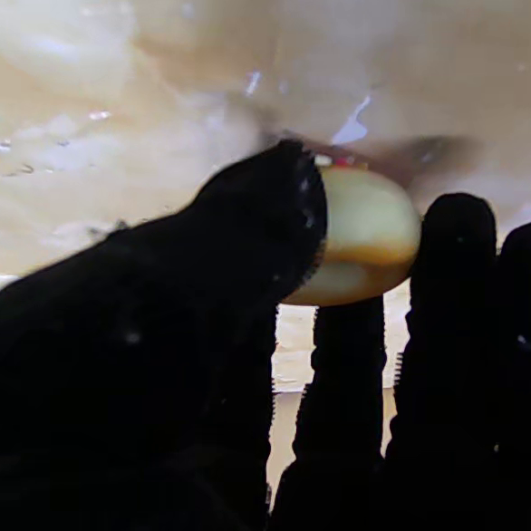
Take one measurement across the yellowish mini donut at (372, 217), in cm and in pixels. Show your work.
Real span ≈ 3.0 cm
Edges: (342, 303), (379, 174)
Span in the image = √((379 − 342)² + (303 − 174)²) = 134 px
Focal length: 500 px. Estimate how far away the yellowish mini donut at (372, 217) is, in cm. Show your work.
Depth = focal length × real span ÷ span in the image = 500 × 3.0 ÷ 134 = 11.2 cm
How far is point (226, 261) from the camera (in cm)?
6.9
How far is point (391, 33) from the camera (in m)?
0.076
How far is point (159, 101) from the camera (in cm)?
8.8
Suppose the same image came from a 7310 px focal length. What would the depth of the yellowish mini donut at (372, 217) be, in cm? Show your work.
Depth = focal length × real span ÷ span in the image = 7310 × 3.0 ÷ 134 = 163.7 cm
